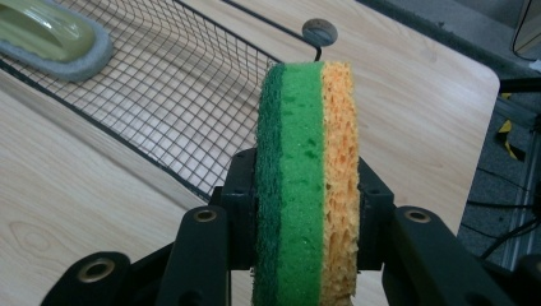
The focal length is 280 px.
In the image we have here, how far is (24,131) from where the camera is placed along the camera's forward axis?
29.1 cm

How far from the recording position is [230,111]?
32.2cm

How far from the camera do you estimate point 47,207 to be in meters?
0.27

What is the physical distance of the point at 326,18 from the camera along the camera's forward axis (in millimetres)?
387

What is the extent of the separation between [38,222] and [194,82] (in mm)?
211

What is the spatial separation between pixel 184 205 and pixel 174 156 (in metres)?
0.06

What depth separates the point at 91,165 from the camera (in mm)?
287

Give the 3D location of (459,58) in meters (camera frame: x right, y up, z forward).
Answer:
(0.267, 0.133, 0.387)

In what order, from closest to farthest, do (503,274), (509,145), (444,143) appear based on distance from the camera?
(503,274), (444,143), (509,145)

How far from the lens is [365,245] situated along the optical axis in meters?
0.08

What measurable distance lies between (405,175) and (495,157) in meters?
0.97

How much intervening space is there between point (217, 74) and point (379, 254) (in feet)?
0.99

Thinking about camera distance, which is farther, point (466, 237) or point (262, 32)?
point (466, 237)

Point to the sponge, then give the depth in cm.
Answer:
(310, 177), 6.8 cm

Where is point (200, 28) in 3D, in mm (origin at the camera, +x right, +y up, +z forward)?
(-90, 161, 359)

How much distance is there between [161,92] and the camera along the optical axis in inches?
12.65

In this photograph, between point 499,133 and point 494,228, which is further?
point 499,133

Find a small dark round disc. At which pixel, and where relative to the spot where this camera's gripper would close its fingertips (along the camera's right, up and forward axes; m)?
(319, 31), offset (0.062, 0.181, 0.283)

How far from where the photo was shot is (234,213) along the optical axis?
76 mm
